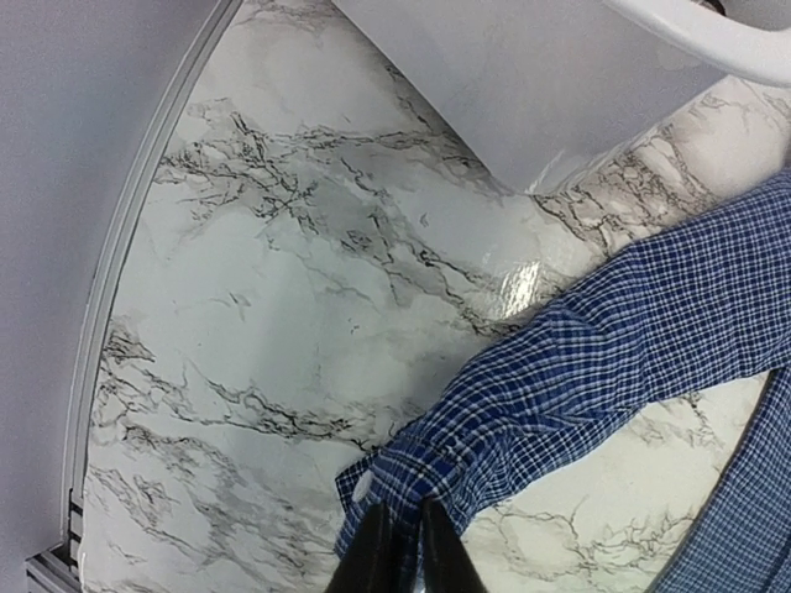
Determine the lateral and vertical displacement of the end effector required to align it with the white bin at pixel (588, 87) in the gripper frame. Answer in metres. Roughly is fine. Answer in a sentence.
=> To line the gripper up with the white bin at pixel (588, 87) in its own frame, it should move 0.05 m right and 0.10 m up.
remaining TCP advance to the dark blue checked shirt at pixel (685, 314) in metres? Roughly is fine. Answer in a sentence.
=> To be level with the dark blue checked shirt at pixel (685, 314), the gripper must still advance 0.11 m.
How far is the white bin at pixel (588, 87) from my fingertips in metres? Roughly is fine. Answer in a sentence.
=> The Euclidean distance from the gripper fingertips to the white bin is 0.13 m.
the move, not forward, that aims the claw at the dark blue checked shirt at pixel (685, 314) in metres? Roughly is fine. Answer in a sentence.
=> Aiming the tool tip at the dark blue checked shirt at pixel (685, 314) without moving forward requires 0.15 m right and 0.00 m up.
